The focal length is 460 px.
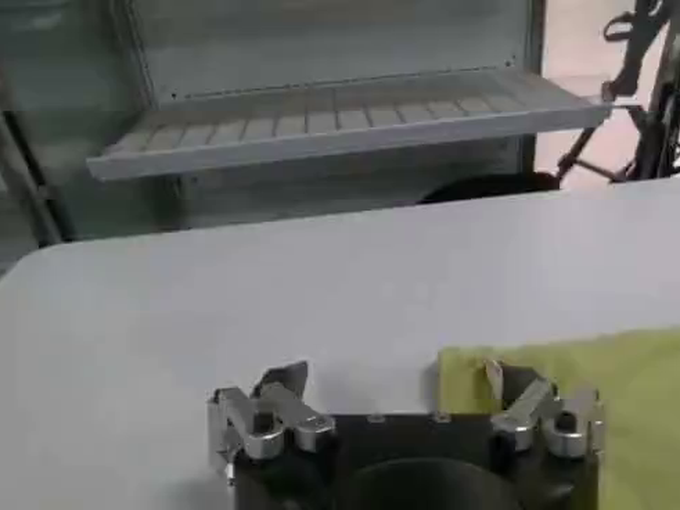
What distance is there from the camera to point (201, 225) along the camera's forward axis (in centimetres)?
119.3

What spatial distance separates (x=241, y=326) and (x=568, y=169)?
47.41 inches

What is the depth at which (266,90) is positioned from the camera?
1.069m

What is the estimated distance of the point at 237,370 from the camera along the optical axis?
23.9cm

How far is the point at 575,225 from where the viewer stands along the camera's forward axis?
32.8 cm

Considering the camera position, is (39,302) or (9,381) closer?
(9,381)

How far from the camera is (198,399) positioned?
226 millimetres

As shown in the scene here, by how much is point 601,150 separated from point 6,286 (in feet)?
4.224

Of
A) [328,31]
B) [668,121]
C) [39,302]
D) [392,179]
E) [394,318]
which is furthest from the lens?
[392,179]

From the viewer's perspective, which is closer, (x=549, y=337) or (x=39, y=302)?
(x=549, y=337)

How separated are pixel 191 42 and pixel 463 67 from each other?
62.0 centimetres

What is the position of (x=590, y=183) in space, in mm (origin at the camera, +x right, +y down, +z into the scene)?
(689, -196, 1206)

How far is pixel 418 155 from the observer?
1140mm

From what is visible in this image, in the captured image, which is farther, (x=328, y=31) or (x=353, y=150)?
(x=328, y=31)

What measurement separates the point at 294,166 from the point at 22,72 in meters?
0.573

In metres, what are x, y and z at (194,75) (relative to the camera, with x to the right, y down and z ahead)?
(-0.325, -0.403, 1.055)

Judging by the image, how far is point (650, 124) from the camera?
2.279 feet

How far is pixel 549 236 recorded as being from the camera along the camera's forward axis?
0.318 meters

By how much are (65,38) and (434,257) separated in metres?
0.791

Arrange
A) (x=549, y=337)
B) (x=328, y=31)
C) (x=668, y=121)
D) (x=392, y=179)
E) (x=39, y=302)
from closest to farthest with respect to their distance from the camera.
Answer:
(x=549, y=337), (x=39, y=302), (x=668, y=121), (x=328, y=31), (x=392, y=179)

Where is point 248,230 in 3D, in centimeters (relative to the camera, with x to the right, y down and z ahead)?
(-7.2, -1.9, 37.1)

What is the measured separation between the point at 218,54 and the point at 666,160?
911 mm

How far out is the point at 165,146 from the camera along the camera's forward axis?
0.818 m
